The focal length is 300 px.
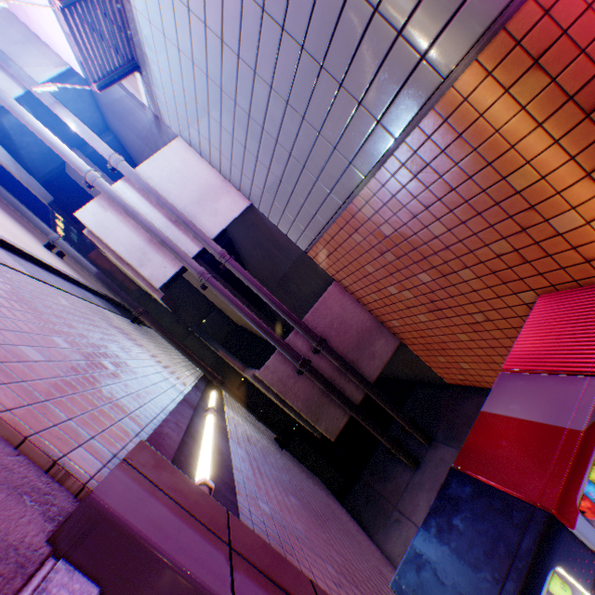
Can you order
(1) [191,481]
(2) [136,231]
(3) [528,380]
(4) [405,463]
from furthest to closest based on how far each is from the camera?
(4) [405,463], (2) [136,231], (3) [528,380], (1) [191,481]

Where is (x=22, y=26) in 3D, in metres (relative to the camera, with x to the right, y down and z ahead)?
(-5.58, -5.51, 6.05)

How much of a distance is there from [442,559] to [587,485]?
4.05 feet

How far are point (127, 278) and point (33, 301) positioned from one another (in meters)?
13.8

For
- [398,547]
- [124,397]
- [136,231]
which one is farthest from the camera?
[136,231]

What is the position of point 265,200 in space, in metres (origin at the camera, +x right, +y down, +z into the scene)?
(-0.66, -1.98, 6.08)

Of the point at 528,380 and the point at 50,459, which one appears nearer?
the point at 50,459

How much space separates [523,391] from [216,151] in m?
6.15

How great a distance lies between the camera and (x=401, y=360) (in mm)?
7688

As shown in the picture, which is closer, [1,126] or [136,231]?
[136,231]

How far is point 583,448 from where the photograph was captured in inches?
83.6

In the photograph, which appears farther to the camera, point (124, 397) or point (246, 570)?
point (124, 397)

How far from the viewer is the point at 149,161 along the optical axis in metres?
6.17

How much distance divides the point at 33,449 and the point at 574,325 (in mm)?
4021

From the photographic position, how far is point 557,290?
10.9 ft

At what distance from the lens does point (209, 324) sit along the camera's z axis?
12.5m

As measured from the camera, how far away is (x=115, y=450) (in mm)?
1491

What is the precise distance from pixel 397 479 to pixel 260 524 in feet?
16.7

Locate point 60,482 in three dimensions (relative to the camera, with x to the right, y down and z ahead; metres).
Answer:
(-0.87, 0.68, 1.10)

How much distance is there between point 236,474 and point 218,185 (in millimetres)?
5639

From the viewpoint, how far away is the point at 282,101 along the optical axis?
12.7ft

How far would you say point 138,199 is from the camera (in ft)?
19.6

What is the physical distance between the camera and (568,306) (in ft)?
10.0
